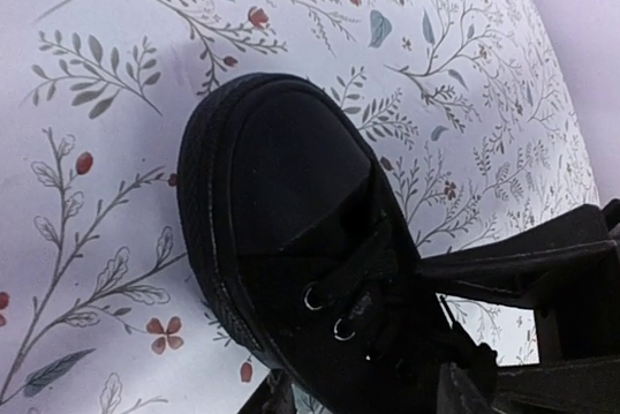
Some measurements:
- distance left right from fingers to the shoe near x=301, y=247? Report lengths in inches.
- 0.8 inches left or so.
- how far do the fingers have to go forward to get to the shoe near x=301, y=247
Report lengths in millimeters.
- 33 millimeters in the pointing direction.
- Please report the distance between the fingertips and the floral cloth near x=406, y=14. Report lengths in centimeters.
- About 24.3 centimeters straight-line.
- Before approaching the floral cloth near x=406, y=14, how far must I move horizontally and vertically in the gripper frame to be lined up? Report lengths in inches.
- It's 1.1 inches right and 3.4 inches up.
